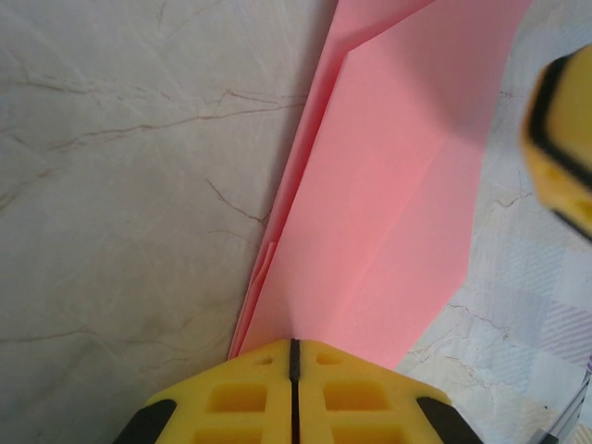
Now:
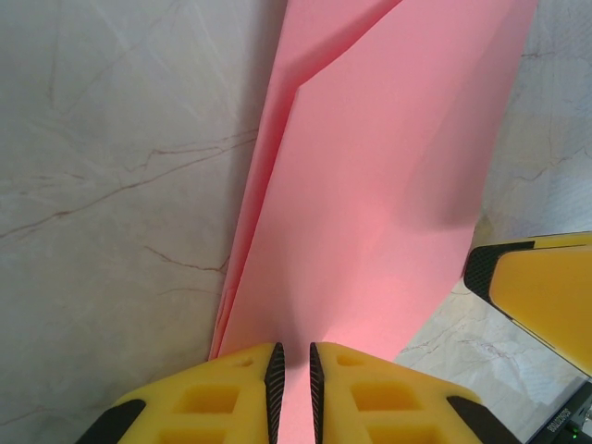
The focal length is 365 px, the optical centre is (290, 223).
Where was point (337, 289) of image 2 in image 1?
[353, 269]
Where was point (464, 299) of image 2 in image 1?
[453, 311]
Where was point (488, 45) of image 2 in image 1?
[478, 76]
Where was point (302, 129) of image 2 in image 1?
[341, 106]
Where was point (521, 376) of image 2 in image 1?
[495, 412]
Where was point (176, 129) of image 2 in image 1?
[247, 77]
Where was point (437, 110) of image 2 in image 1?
[439, 120]
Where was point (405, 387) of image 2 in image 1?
on the gripper
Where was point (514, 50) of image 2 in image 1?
[495, 86]
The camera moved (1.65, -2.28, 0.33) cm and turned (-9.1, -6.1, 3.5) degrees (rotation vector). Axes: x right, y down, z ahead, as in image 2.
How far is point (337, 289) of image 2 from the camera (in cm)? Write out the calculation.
Match in image 1: (353, 269)
Lens distortion: small
With the camera's turn undone = (353, 269) rotated by (9.1, 6.1, -3.5) degrees = (394, 206)
Parallax in y = 206 - 289 = -83 px
Pixels from centre = 206 - 223 = -17 px
Depth = (focal length * move down - pixels from centre * move ahead) / parallax = (365 * (-2.28) - (-17) * 0.33) / (-83) = (-832.2 - (-5.61)) / (-83) = -826.59 / (-83) = 10.0 cm
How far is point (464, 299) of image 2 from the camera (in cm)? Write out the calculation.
Match in image 1: (453, 311)
Lens distortion: small
With the camera's turn undone = (453, 311) rotated by (9.1, 6.1, -3.5) degrees = (501, 243)
Parallax in y = 243 - 299 = -56 px
Pixels from centre = 243 - 223 = 20 px
Depth = (focal length * move down - pixels from centre * move ahead) / parallax = (365 * (-2.28) - 20 * 0.33) / (-56) = (-832.2 - 6.6) / (-56) = -838.8 / (-56) = 15.0 cm
